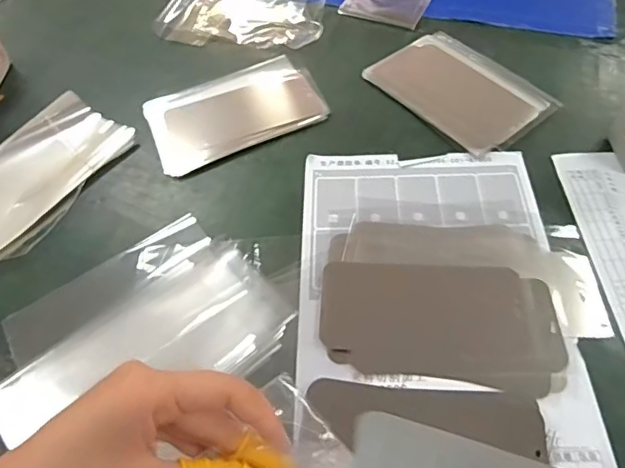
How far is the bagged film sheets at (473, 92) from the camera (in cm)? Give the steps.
Endpoints: (363, 72), (559, 107)
True size ≈ 21.6 cm
Size in pixels = √((559 - 363)² + (107 - 72)²) = 199 px
Focal length ≈ 530 px
Depth = focal length · true size / size in pixels = 530 · 21.6 / 199 = 57.5 cm
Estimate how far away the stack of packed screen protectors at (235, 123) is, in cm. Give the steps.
Endpoints: (155, 145), (318, 88)
True size ≈ 18.1 cm
Size in pixels = √((318 - 155)² + (145 - 88)²) = 173 px
Depth = focal length · true size / size in pixels = 530 · 18.1 / 173 = 55.5 cm
